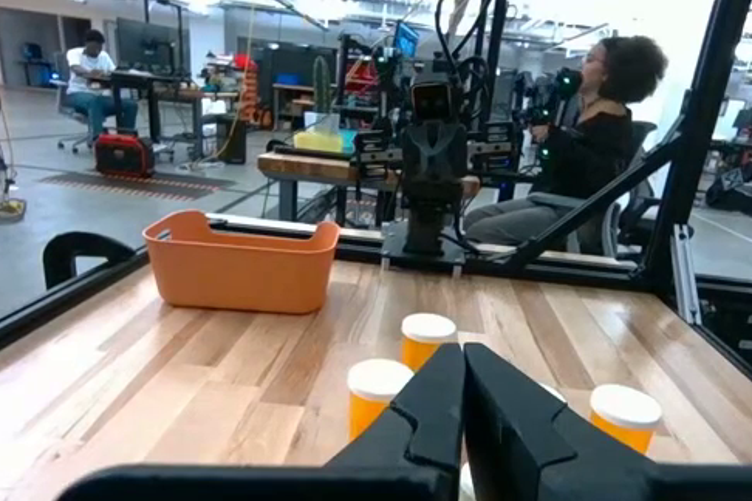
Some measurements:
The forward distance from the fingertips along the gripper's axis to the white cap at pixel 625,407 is 186 millimeters.
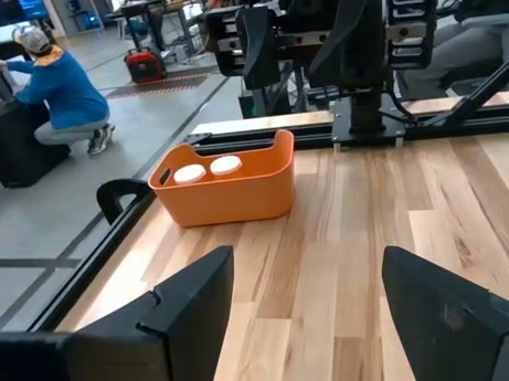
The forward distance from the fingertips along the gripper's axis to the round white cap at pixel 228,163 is 423 millimeters.
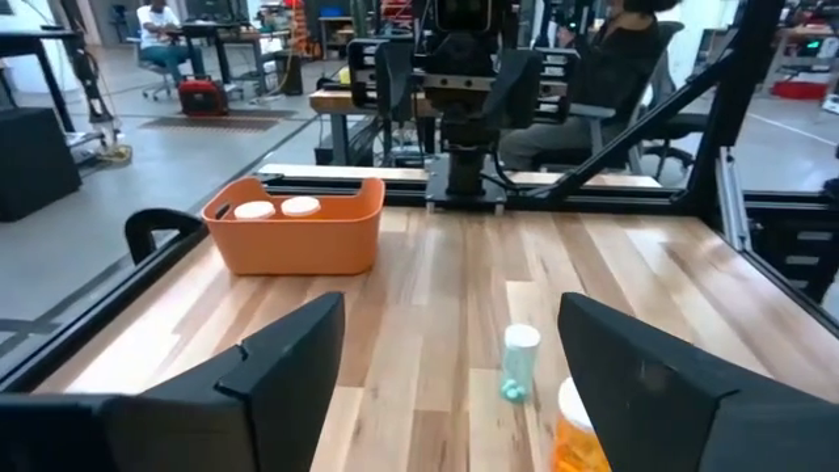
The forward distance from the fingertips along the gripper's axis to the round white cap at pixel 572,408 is 112 millimeters.
